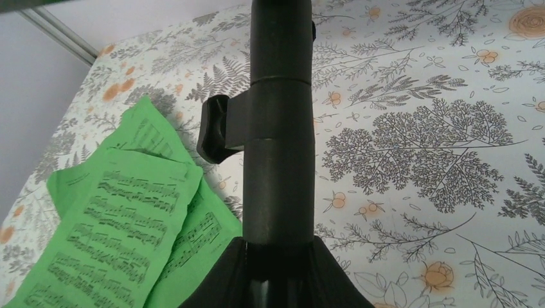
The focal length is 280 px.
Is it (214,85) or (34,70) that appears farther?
(34,70)

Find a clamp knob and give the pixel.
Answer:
(214, 126)

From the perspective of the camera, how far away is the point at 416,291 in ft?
0.66

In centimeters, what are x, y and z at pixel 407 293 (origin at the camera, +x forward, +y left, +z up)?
(20.2, -9.9, -10.1)

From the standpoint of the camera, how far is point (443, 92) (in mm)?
258

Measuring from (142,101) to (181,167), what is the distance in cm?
14.3

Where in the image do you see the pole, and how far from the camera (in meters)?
[281, 128], 0.082 meters

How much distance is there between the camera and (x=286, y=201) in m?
0.08

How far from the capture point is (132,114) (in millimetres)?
406

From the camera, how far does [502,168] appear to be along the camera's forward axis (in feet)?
0.70

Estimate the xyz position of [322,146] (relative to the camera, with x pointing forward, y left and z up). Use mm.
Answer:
(285, -51, 10)

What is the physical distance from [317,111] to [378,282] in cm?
17.9

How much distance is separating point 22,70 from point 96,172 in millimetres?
324

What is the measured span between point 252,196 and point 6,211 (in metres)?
0.65

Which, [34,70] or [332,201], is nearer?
[332,201]

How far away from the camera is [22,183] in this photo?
1.739ft

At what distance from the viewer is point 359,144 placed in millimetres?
269

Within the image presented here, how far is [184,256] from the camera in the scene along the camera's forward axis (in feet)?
0.95

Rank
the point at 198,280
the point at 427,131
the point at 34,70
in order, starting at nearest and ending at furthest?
1. the point at 427,131
2. the point at 198,280
3. the point at 34,70
